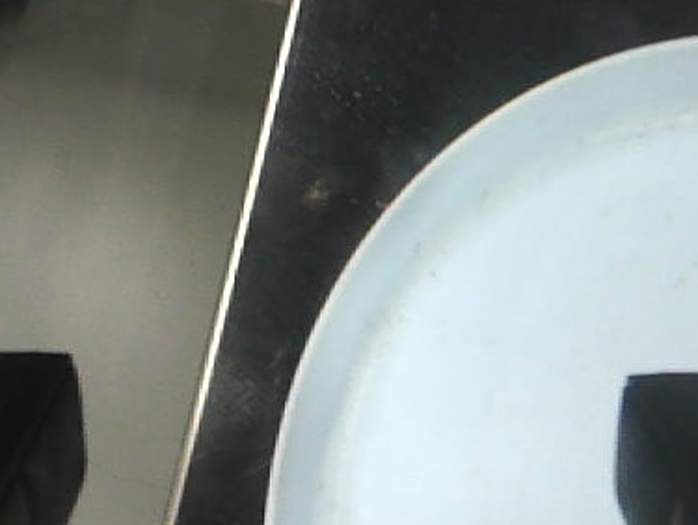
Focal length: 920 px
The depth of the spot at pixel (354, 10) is 19cm.
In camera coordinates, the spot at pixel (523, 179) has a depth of 19cm.
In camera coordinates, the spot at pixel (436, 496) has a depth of 18cm.
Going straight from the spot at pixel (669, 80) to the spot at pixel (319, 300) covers 8cm.
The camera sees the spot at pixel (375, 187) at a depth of 19cm.
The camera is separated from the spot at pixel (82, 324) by 96cm.
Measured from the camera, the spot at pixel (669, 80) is 18cm away.
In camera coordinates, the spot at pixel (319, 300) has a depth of 18cm.
